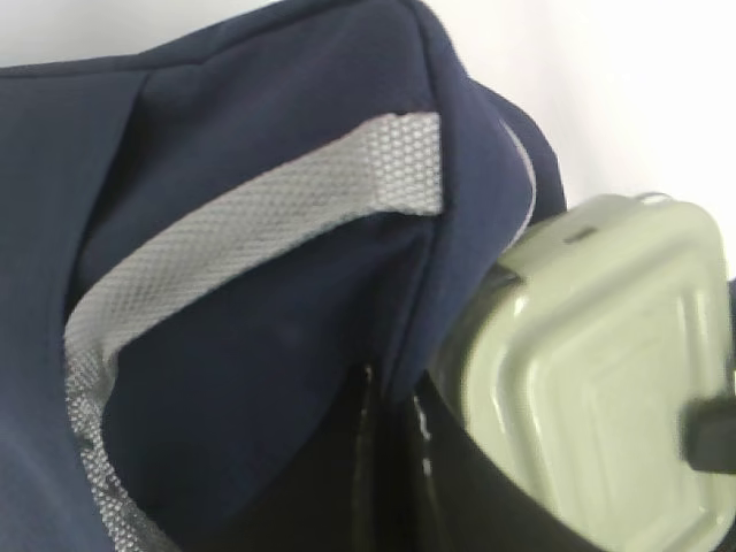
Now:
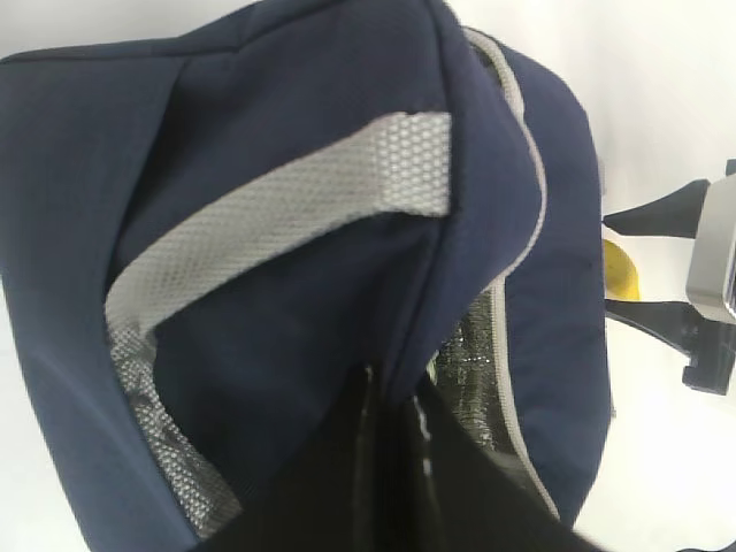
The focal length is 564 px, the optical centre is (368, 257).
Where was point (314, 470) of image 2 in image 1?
on the gripper
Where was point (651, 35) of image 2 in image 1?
[538, 23]
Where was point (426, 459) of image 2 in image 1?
on the gripper
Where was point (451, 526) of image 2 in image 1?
on the gripper
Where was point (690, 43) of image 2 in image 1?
[576, 30]
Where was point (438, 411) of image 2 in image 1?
on the gripper
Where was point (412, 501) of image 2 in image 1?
on the gripper
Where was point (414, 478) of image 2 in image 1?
on the gripper
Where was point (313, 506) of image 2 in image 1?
on the gripper
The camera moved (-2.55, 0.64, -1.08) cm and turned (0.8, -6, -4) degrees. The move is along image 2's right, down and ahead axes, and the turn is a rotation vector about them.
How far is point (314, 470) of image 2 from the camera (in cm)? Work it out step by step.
Match in image 1: it moves with the camera, so can't triangulate
Depth by eye ≈ 7.8 cm
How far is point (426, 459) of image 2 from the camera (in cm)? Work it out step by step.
Match in image 1: it moves with the camera, so can't triangulate
Depth by eye ≈ 8.1 cm
